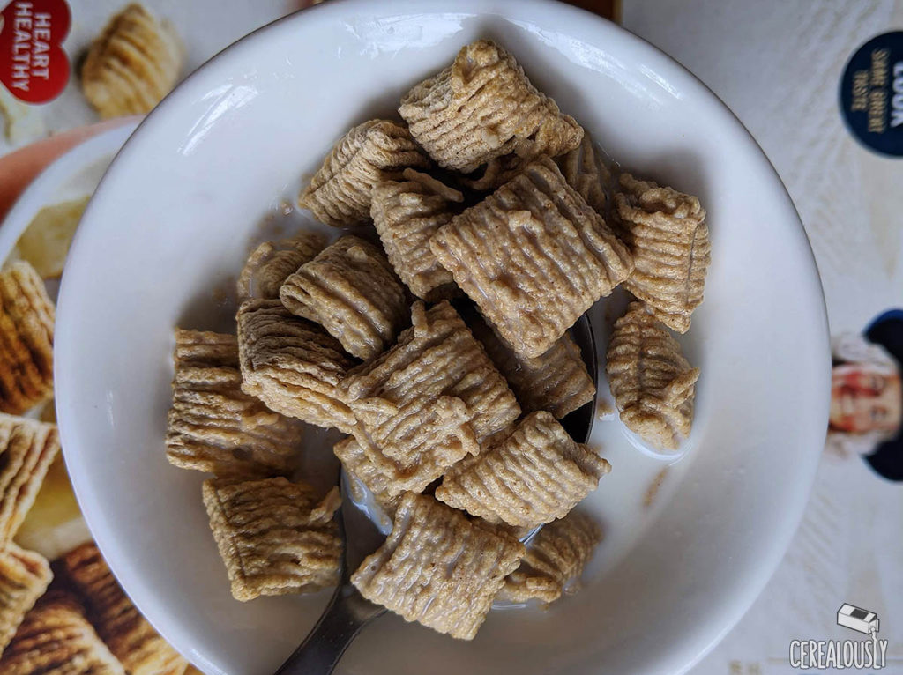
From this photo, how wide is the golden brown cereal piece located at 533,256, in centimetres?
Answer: 2.6 cm
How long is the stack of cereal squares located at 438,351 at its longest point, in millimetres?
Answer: 93 mm
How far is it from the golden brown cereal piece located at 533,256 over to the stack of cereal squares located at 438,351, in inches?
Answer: 0.8 in
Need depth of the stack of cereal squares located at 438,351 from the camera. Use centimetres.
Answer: 15.6 cm
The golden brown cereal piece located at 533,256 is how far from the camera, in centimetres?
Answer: 15.3 cm
